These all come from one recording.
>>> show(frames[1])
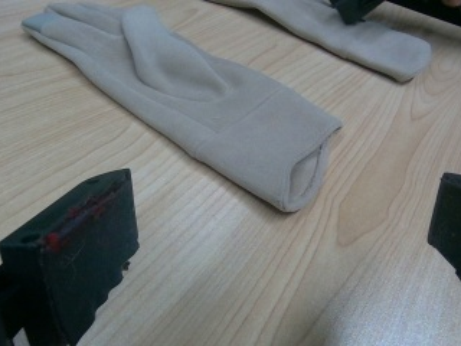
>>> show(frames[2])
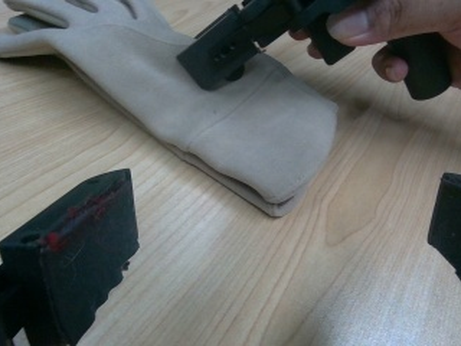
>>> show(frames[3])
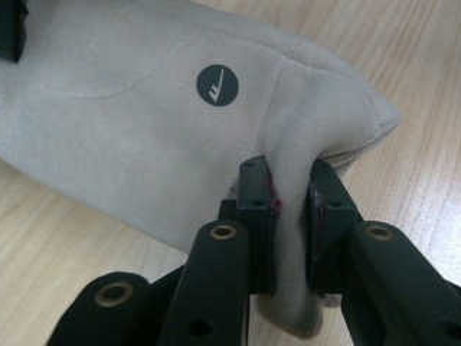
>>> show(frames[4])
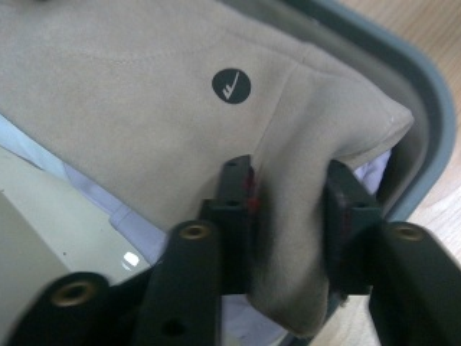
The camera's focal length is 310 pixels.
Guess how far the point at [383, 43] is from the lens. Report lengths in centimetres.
11.3
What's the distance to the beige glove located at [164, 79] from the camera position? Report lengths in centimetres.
12.5
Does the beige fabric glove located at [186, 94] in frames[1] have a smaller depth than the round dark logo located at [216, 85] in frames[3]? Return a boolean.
false
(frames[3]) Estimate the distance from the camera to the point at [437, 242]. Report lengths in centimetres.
12.5
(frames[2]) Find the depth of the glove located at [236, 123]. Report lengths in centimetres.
16.7
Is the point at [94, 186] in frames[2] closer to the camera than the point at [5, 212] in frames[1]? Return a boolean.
true
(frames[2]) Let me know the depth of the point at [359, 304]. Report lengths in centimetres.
12.3
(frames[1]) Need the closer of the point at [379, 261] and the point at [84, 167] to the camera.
point at [379, 261]
